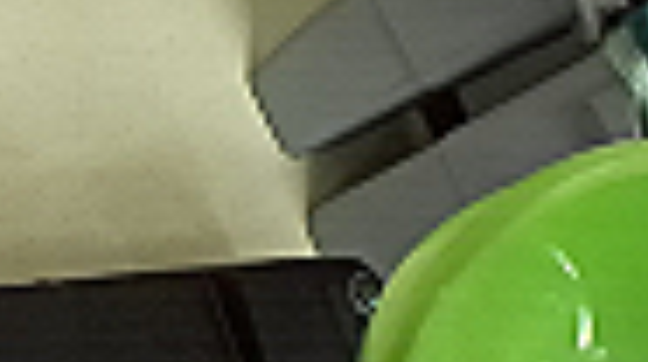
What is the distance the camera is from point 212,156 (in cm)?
111.4

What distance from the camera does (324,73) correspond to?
111.0cm

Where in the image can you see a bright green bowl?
(637,295)

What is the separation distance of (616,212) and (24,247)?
2.750 feet

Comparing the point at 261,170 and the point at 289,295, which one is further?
the point at 261,170

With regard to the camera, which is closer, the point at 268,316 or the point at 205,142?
the point at 268,316

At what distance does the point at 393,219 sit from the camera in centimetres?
108.5

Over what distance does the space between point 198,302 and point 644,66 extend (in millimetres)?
585

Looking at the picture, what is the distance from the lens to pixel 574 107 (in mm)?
853

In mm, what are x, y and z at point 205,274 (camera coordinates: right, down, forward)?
(-136, 108, 717)

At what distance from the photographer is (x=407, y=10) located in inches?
38.98

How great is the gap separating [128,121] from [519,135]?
60.2 centimetres

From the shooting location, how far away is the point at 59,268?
0.859 m

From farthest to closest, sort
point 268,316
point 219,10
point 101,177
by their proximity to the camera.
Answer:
point 219,10 > point 101,177 > point 268,316

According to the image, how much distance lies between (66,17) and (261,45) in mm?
412

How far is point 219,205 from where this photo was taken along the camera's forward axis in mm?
1091

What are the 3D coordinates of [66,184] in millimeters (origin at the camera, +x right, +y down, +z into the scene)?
(-387, 6, 912)

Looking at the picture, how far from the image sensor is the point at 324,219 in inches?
48.77
